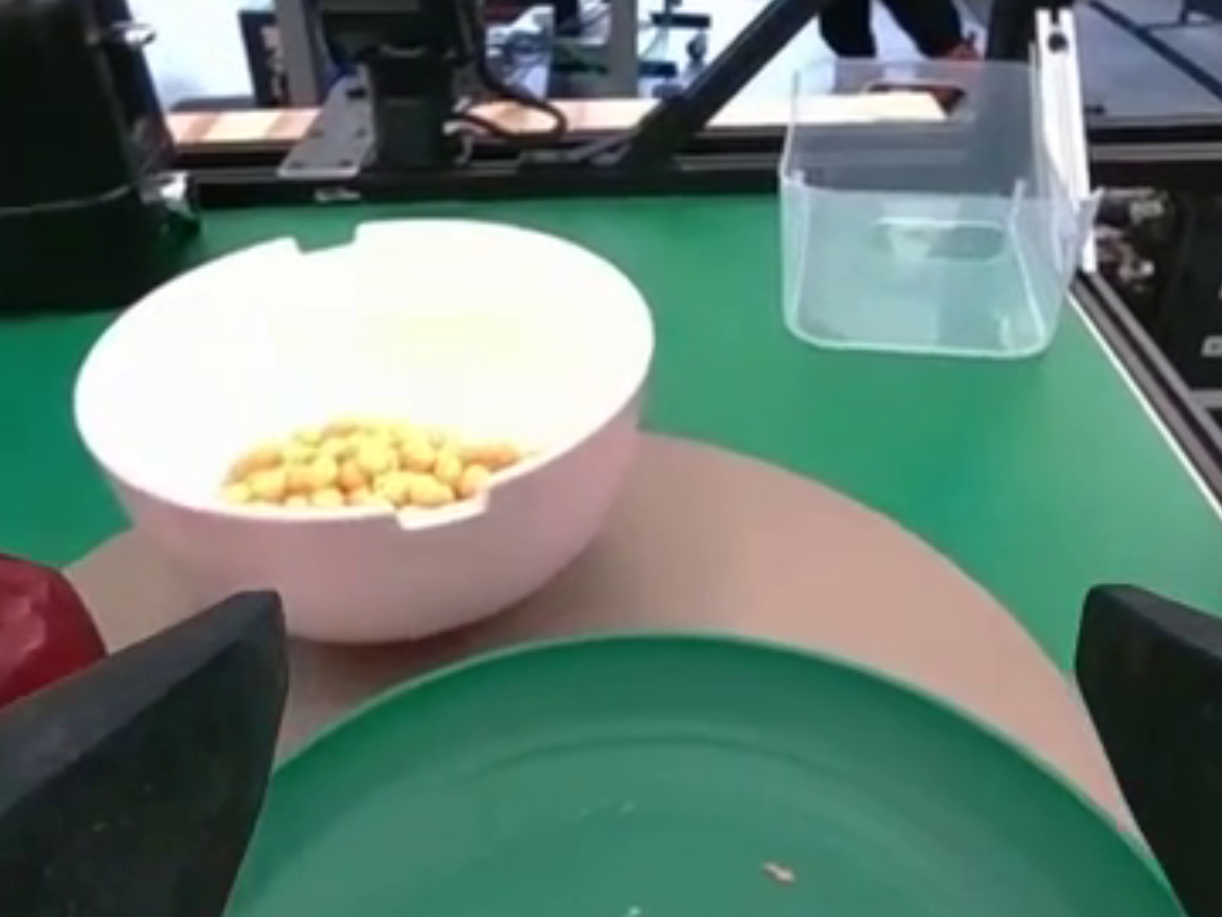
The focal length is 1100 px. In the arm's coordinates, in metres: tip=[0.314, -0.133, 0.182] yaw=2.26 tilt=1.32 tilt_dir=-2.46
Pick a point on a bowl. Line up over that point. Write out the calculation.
Bowl: at (456, 324)
Spot straight below the gripper: below the image
Gap right in the image ≈ -0.061 m
Gap up in the image ≈ 0.306 m
Image right, in the arm's axes = (cos(yaw), sin(yaw)) = (cos(2.26), sin(2.26)) = (-0.636, 0.772)
Image up, in the arm's axes = (-sin(yaw), cos(yaw)) = (-0.772, -0.636)
Move = gap right × image right + gap up × image up = -0.061 × (-0.636, 0.772) + 0.306 × (-0.772, -0.636) = (-0.197, -0.242) m
New position = tip + move = (0.314, -0.133) + (-0.197, -0.242) = (0.117, -0.375) m
Length of the move = √((-0.197)² + (-0.242)²) = 0.312 m
Lined up before moving (within 0.02 m)? 0.312 ≥ 0.02, so no
